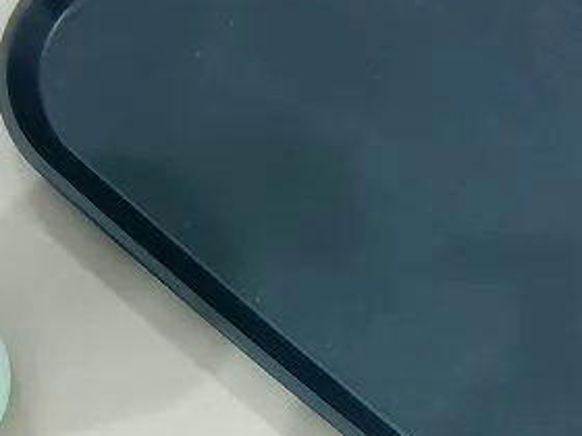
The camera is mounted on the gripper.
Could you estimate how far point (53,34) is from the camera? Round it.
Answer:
28 centimeters, roughly.
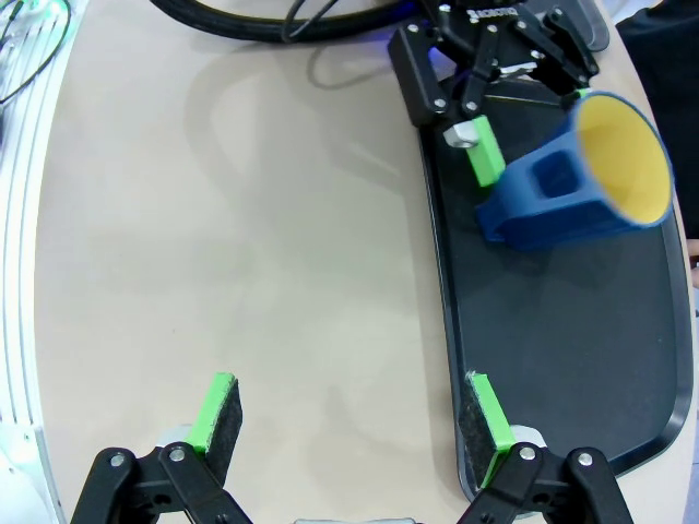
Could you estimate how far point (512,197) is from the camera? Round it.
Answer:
20 centimeters, roughly.
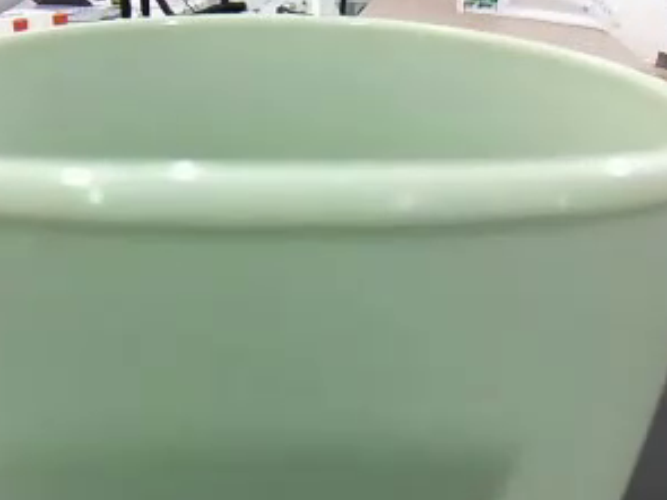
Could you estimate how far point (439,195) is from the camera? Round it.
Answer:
5 centimeters, roughly.
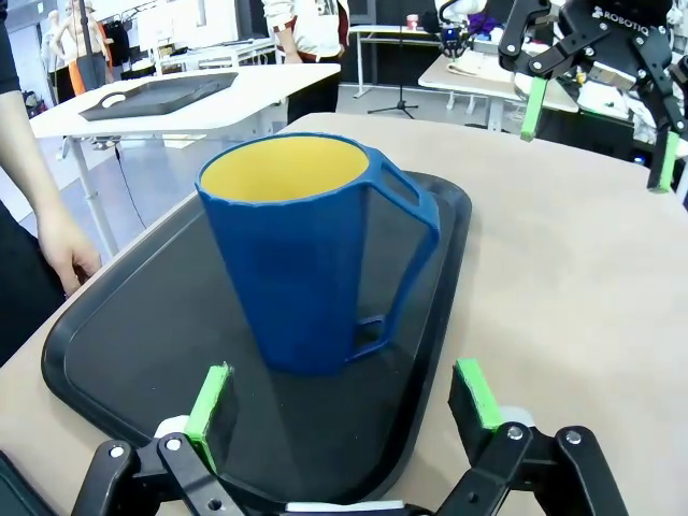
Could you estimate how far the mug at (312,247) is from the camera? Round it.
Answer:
15 centimeters, roughly.
